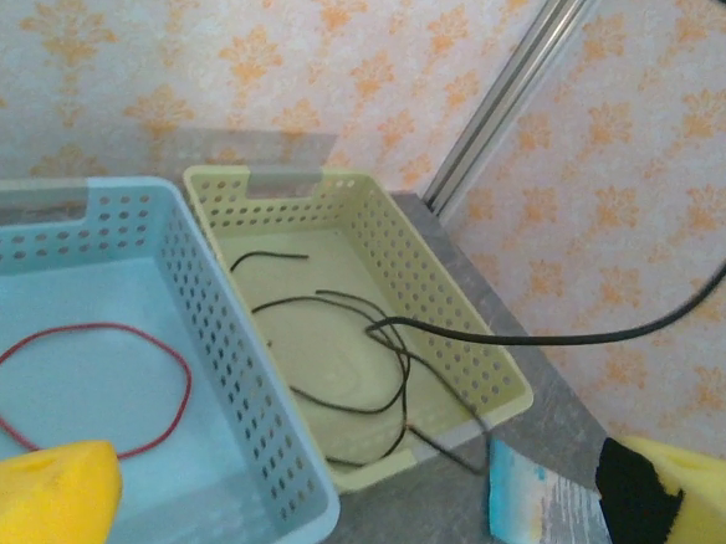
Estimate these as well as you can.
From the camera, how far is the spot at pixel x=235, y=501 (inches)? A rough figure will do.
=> 13 in.
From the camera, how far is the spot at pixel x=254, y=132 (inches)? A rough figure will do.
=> 20 in.
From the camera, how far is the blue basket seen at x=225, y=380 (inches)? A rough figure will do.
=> 14 in.
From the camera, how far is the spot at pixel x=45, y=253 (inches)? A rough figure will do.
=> 15 in.
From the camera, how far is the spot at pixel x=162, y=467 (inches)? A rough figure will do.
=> 13 in.
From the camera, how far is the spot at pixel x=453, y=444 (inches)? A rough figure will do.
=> 13 in.
